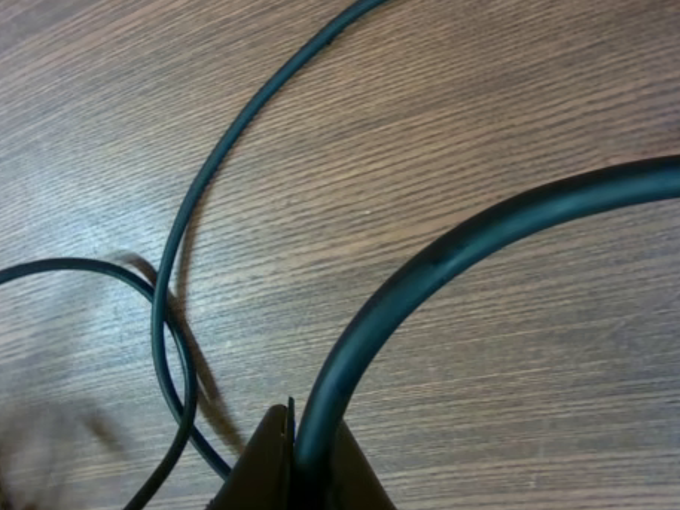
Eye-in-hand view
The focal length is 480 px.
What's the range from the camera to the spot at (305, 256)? Approximately 20.0 centimeters
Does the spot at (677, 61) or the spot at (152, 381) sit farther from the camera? The spot at (152, 381)
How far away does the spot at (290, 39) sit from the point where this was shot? Approximately 19.9 centimeters
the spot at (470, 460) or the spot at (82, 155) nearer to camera The spot at (470, 460)
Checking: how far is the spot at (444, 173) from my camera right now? Approximately 18.8 centimeters
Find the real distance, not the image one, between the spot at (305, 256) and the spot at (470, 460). Approximately 10.2 centimeters
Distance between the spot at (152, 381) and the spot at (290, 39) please Approximately 16.3 centimeters
